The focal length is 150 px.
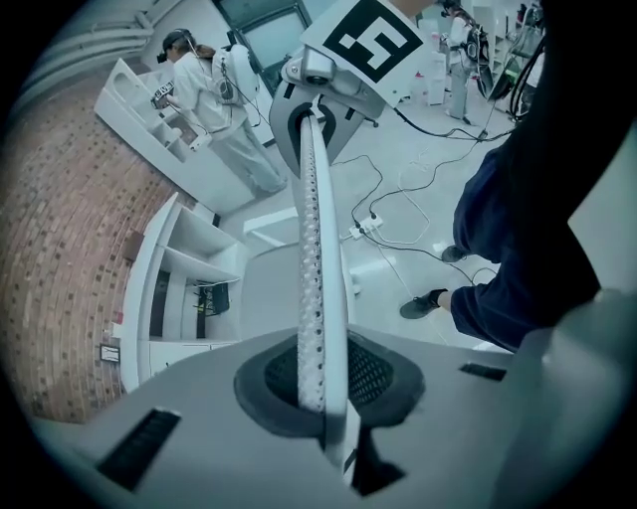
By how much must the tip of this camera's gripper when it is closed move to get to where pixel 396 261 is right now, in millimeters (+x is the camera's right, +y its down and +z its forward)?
(442, 8, 723)

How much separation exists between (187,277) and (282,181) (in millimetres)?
1285

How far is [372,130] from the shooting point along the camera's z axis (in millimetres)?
1413

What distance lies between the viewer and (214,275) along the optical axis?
3.420ft

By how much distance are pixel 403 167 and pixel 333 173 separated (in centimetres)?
61.3

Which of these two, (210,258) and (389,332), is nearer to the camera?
(389,332)

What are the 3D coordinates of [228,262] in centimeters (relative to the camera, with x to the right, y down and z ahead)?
(-78.6, 9.7, 116.2)

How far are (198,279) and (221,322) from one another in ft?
1.382

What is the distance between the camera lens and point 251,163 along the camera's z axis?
1.177m

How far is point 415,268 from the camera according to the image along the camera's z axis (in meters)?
0.782

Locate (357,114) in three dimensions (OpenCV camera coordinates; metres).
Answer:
(0.038, -0.139, 0.119)

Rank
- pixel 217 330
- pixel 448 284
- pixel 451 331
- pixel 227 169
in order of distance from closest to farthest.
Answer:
pixel 451 331 < pixel 448 284 < pixel 217 330 < pixel 227 169

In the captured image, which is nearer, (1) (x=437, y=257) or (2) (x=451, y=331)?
(2) (x=451, y=331)

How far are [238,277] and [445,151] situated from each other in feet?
7.266

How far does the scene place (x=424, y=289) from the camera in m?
0.722

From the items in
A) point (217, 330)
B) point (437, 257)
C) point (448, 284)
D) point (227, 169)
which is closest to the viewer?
point (448, 284)

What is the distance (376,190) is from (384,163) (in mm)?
349

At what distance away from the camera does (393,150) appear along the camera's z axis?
1.192 meters

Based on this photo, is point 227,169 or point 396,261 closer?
point 396,261

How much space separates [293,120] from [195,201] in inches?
75.40

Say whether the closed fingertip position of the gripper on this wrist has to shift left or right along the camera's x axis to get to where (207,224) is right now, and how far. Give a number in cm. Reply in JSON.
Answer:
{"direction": "left", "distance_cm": 83.9}

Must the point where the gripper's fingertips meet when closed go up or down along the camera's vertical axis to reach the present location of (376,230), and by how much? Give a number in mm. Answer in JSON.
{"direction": "up", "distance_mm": 192}

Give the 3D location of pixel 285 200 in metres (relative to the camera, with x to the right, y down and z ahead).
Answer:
(-0.346, -0.501, 1.398)

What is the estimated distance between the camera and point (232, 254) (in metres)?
1.180

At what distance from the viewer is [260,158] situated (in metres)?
1.179

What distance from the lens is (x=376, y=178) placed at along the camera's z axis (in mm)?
1112

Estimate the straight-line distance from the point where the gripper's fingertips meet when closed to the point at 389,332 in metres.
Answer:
0.784
